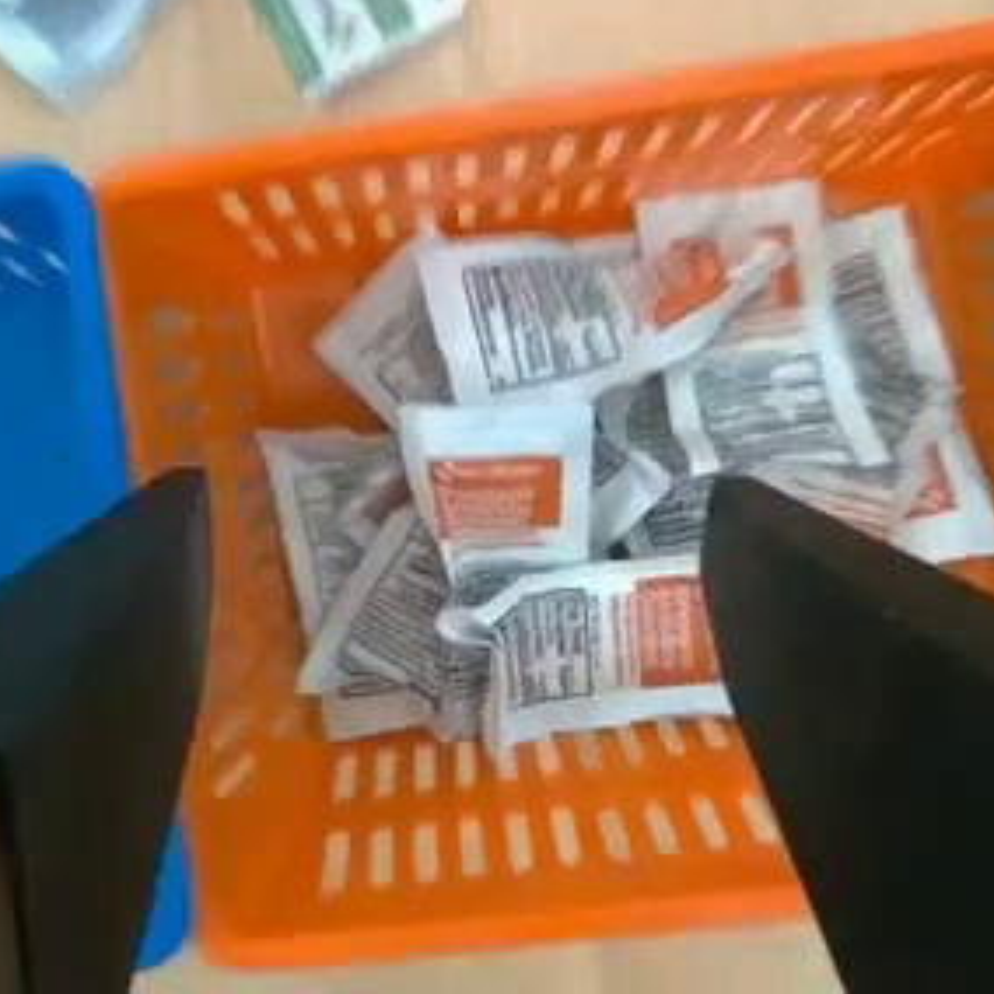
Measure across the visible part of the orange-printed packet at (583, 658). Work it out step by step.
Physical span ~ 2.9 cm
Opposite edges: (567, 570), (596, 725)
Span in the image = sqrt((596 - 567)**2 + (725 - 570)**2) = 158 px
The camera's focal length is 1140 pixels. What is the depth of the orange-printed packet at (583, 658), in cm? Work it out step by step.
Distance = focal length * physical span / span in the image = 1140 * 2.9 / 158 = 20.9 cm
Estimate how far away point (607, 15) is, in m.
0.206
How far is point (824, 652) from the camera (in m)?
0.083
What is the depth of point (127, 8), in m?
0.209
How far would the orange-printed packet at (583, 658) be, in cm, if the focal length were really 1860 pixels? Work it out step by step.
Distance = focal length * physical span / span in the image = 1860 * 2.9 / 158 = 34.1 cm
